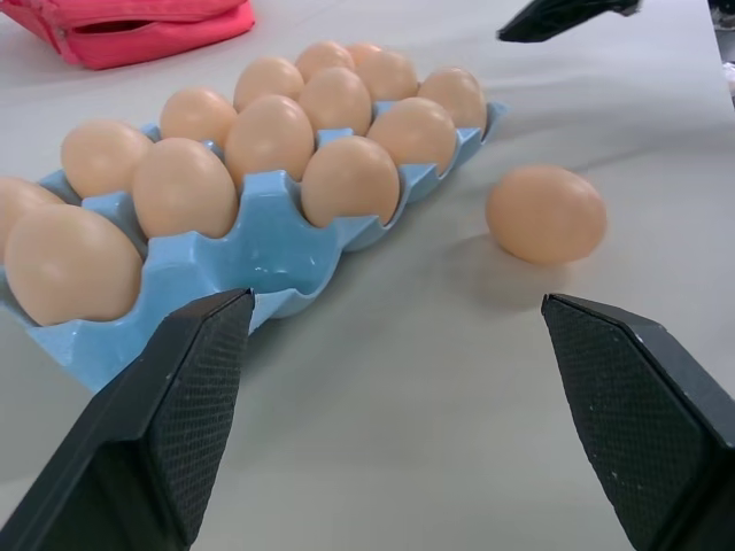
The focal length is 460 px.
Operator: Along the viewing direction, how far away is the surface at (x=640, y=150)?
[A] 250 mm [B] 503 mm
Robot: [A] 250 mm
Operator: how far is the surface at (x=605, y=277) from the surface at (x=489, y=251) in real life
[A] 132 mm [B] 222 mm [C] 78 mm [D] 47 mm
Robot: [D] 47 mm
Operator: Judge whether the surface at (x=613, y=433) lies more than 37 mm away from the camera.
[A] Yes [B] No
Robot: [A] Yes
